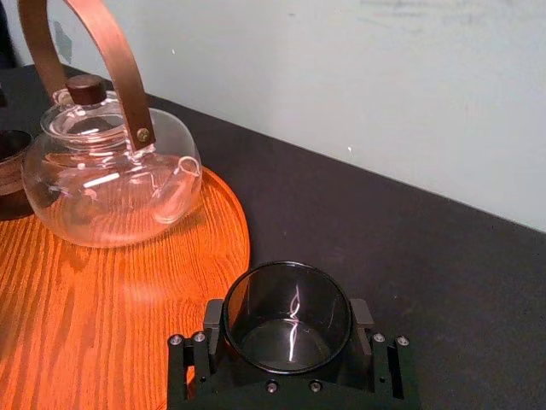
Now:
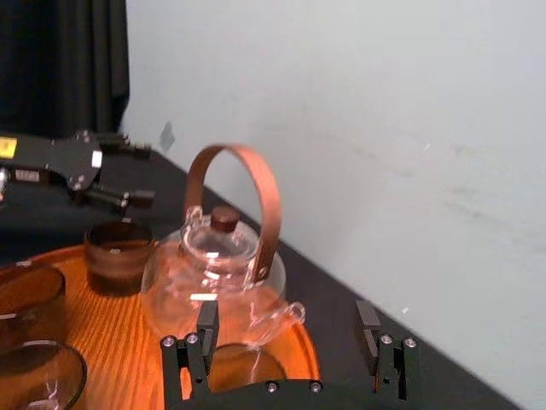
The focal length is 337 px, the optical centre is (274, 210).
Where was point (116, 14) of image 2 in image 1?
out of view
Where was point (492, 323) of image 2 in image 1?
[435, 134]
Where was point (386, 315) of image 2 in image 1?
[331, 161]
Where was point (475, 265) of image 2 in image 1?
[408, 72]
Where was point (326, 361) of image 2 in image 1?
[263, 219]
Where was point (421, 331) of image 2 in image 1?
[369, 168]
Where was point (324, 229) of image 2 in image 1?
[249, 89]
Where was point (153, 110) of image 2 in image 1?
hidden
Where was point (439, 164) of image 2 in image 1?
out of view
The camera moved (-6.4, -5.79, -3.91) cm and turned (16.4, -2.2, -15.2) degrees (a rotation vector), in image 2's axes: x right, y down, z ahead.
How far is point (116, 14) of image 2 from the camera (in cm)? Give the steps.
Match in image 1: out of view, so can't triangulate
Estimated depth ≈ 85.6 cm
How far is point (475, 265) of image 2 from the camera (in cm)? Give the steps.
Match in image 1: (408, 72)
Lens distortion: small
Without the rotation = (408, 72) rotated by (-16.4, 2.2, 15.2) degrees = (433, 212)
Shift in y = 212 − 265 = -53 px
Pixels from centre = 212 − 210 = 2 px
Depth = (focal length × move down − pixels from centre × move ahead) ÷ shift = (337 × (-5.79) − 2 × (-3.91)) ÷ (-53) = (-1951.23 − (-7.82)) ÷ (-53) = -1943.41 ÷ (-53) = 36.7 cm
